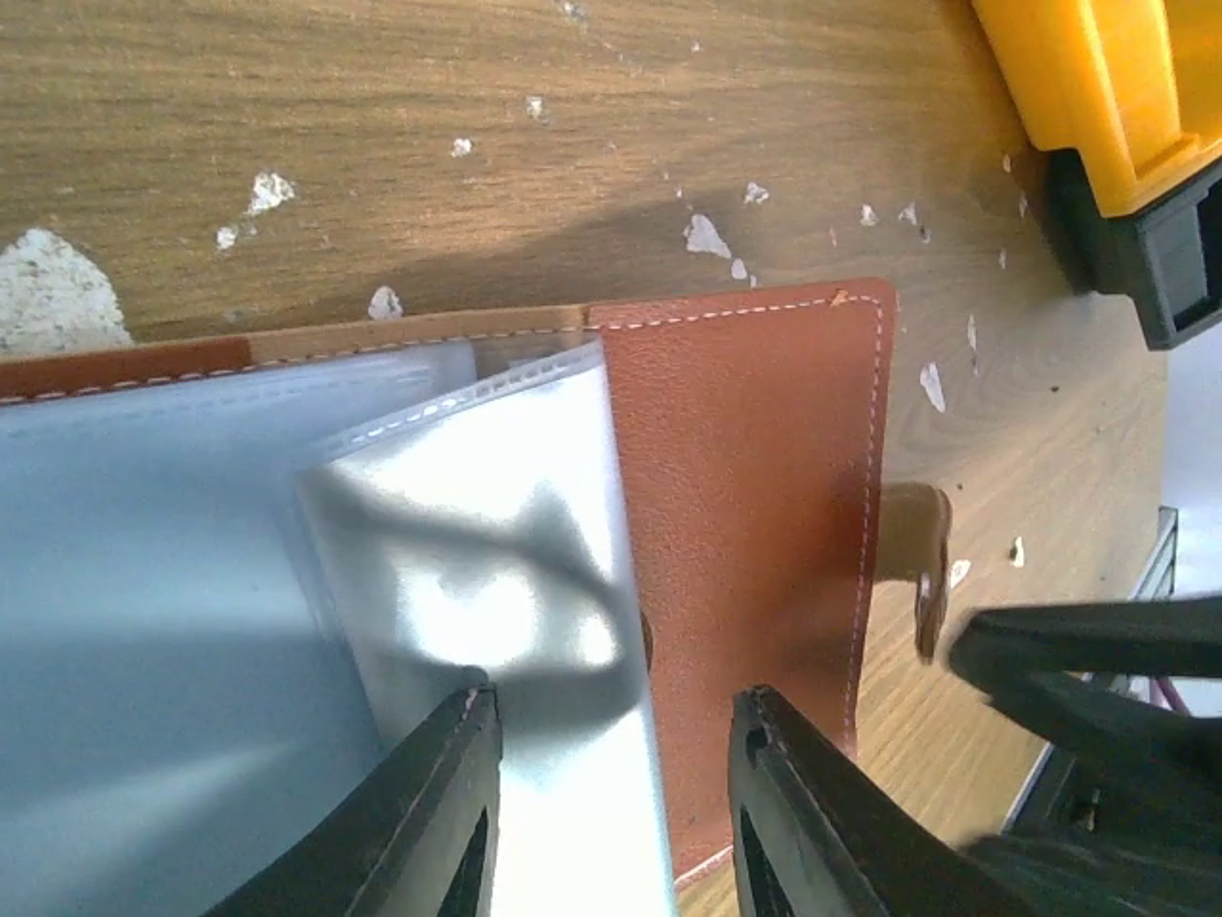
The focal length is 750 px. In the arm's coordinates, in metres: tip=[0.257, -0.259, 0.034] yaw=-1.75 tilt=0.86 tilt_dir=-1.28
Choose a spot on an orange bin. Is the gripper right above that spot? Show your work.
Orange bin: pixel (1114, 81)
Where the gripper would land: (578, 720)
Offset right in the picture ≈ 0.186 m
Offset up in the picture ≈ 0.127 m
Picture right, in the arm's axes = (cos(yaw), sin(yaw)) = (cos(-1.75), sin(-1.75)) = (-0.178, -0.984)
Picture up, in the arm's axes = (-sin(yaw), cos(yaw)) = (0.984, -0.178)
Move = offset right × picture right + offset up × picture up = 0.186 × (-0.178, -0.984) + 0.127 × (0.984, -0.178) = (0.092, -0.206) m
Target = tip + move = (0.257, -0.259) + (0.092, -0.206) = (0.349, -0.465) m
Distance to move = √(0.092² + (-0.206)²) = 0.226 m
Lined up (within 0.02 m)? 0.226 ≥ 0.02, so no
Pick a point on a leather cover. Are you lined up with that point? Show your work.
Leather cover: pixel (749, 396)
Where the gripper would land: (578, 720)
Offset right in the picture ≈ 0.040 m
Offset up in the picture ≈ 0.042 m
Picture right, in the arm's axes = (cos(yaw), sin(yaw)) = (cos(-1.75), sin(-1.75)) = (-0.178, -0.984)
Picture up, in the arm's axes = (-sin(yaw), cos(yaw)) = (0.984, -0.178)
Move = offset right × picture right + offset up × picture up = 0.040 × (-0.178, -0.984) + 0.042 × (0.984, -0.178) = (0.034, -0.047) m
Target = tip + move = (0.257, -0.259) + (0.034, -0.047) = (0.291, -0.306) m
Distance to move = √(0.034² + (-0.047)²) = 0.058 m
Lined up (within 0.02 m)? 0.058 ≥ 0.02, so no
